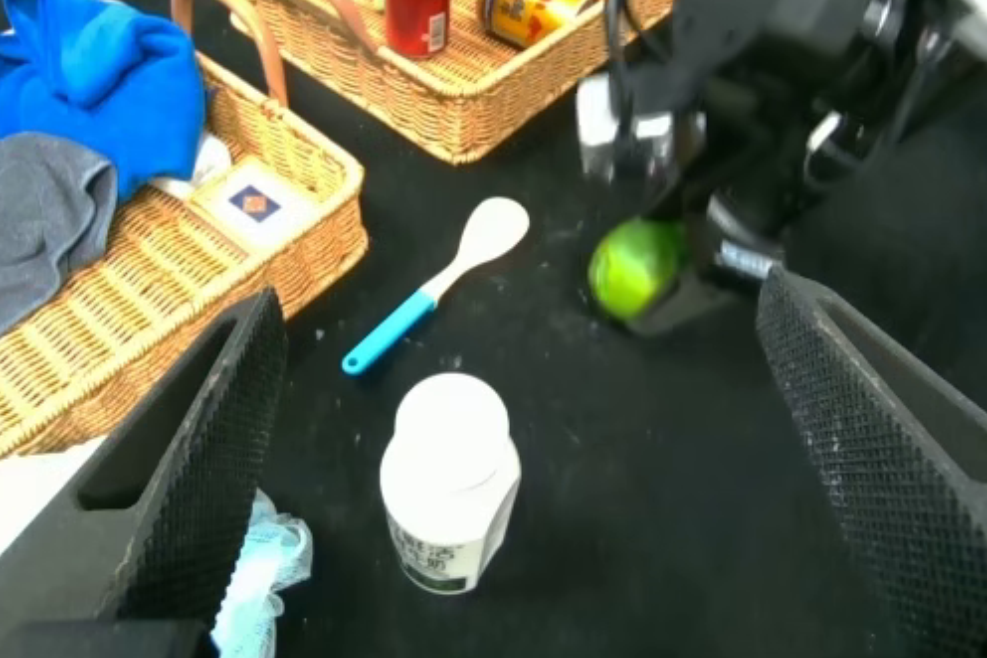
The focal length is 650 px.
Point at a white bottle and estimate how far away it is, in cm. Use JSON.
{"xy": [452, 466], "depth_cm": 22.2}
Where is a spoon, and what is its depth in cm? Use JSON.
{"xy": [496, 225], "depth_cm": 46.7}
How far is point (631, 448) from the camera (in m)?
0.38
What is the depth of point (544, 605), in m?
0.33
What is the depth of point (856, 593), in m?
0.34
